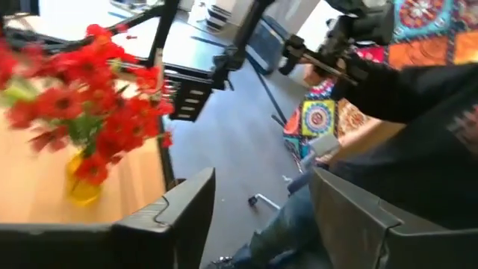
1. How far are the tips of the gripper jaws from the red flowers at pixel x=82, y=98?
223 mm
